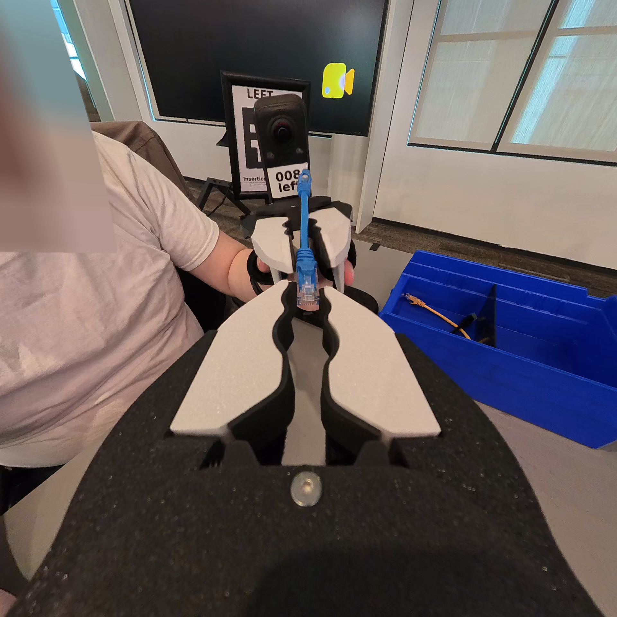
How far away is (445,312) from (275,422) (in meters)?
0.501

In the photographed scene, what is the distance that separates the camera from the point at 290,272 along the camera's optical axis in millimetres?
147

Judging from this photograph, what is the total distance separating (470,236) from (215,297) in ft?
8.606

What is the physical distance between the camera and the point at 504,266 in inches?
87.16

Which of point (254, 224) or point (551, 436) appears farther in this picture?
point (551, 436)

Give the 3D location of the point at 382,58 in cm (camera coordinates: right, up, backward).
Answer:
(53.4, 179.1, -185.8)

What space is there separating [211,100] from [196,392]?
2.217 metres

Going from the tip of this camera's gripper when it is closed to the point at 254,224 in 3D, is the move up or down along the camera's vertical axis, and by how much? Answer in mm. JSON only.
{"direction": "up", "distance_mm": 57}

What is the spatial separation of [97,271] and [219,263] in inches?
7.15

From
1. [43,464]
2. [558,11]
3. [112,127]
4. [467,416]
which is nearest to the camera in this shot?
[467,416]

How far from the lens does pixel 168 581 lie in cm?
3.8

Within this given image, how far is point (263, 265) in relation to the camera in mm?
236

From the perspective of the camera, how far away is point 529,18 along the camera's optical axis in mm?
1752

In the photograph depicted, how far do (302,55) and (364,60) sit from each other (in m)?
0.336

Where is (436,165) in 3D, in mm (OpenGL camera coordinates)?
(1170, 1302, -2359)

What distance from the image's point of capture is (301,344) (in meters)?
0.419

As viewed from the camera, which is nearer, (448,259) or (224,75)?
(448,259)

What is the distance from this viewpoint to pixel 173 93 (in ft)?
5.881

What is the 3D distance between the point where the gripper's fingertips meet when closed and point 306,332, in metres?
0.304

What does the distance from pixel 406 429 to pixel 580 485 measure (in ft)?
1.217

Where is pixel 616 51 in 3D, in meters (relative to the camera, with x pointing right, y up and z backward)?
(1.964, 1.638, -1.651)

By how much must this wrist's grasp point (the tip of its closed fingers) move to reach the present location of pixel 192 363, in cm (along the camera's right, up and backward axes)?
(-3.5, -2.7, 6.3)

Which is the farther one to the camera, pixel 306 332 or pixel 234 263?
pixel 234 263

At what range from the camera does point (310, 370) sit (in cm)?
38.0

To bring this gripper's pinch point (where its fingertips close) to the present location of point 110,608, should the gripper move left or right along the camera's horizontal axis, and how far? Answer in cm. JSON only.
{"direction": "left", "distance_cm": 2.7}

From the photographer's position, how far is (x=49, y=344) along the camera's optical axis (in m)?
0.298

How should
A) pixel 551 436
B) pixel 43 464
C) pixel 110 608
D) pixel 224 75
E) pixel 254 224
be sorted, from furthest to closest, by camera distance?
pixel 224 75
pixel 43 464
pixel 551 436
pixel 254 224
pixel 110 608
